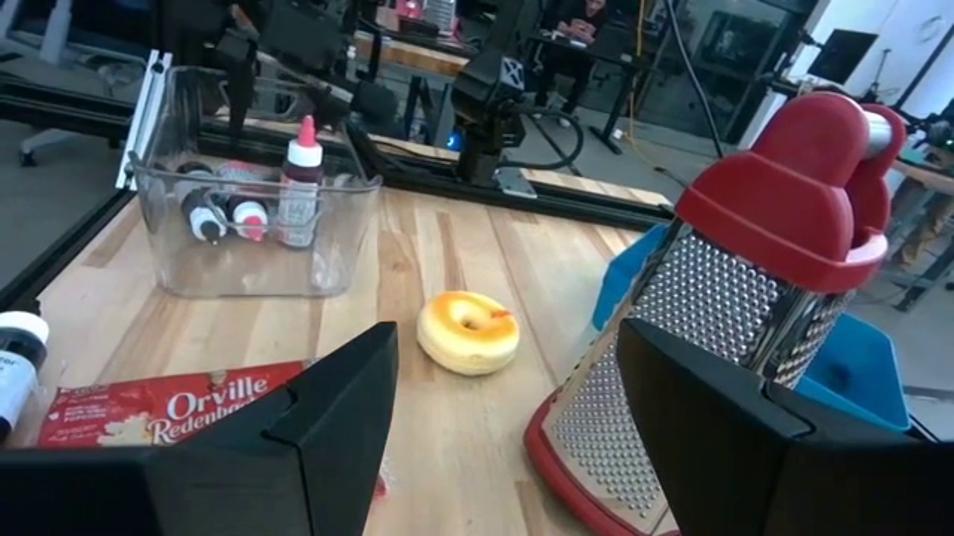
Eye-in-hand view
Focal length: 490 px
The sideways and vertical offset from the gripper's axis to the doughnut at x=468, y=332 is 16 mm left and 126 mm down.
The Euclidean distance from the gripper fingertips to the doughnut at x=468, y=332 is 269 mm.
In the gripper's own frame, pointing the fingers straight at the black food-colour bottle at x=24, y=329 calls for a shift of 263 mm left and 74 mm down.
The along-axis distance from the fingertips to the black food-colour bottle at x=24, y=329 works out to 143 mm.
